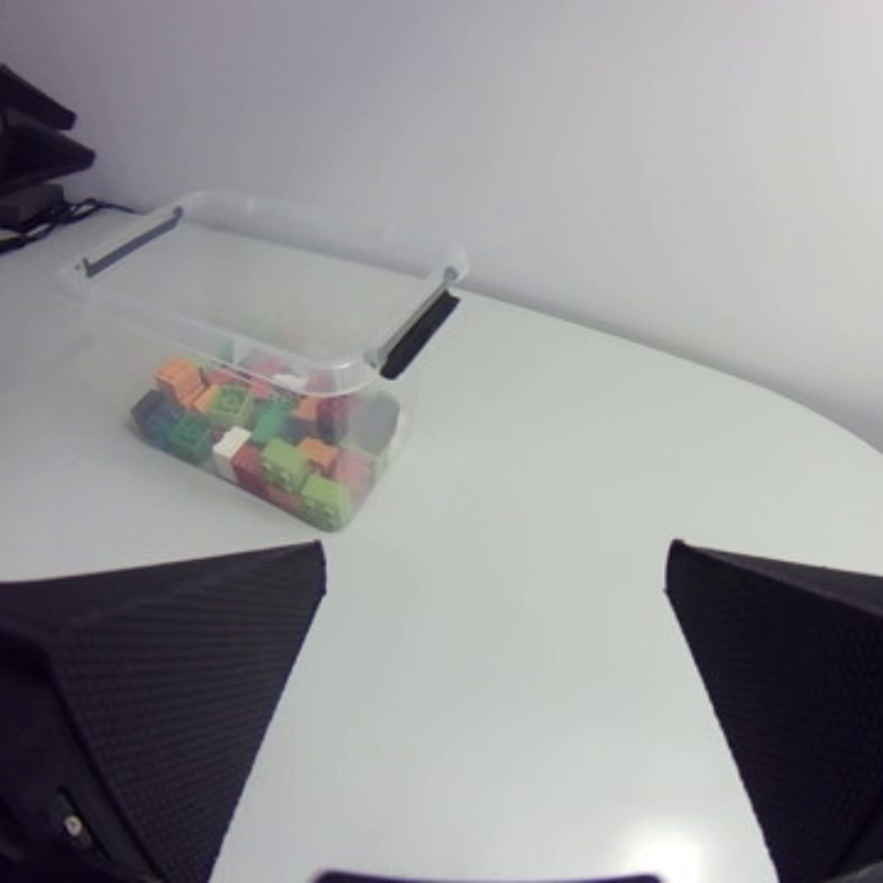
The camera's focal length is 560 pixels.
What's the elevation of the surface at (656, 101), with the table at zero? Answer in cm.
Approximately 29.1 cm.
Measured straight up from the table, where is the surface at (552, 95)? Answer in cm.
Approximately 26.8 cm.
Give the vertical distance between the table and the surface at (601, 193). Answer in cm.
Approximately 16.7 cm.
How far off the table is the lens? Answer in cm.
Approximately 35.1 cm.
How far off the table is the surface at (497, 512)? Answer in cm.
Approximately 0.0 cm.
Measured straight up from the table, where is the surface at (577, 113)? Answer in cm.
Approximately 25.3 cm.
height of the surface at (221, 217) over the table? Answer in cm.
Approximately 15.7 cm.
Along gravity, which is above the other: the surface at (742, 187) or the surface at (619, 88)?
The surface at (619, 88).
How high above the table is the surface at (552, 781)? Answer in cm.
Approximately 0.0 cm.
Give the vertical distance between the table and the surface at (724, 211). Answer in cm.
Approximately 19.2 cm.
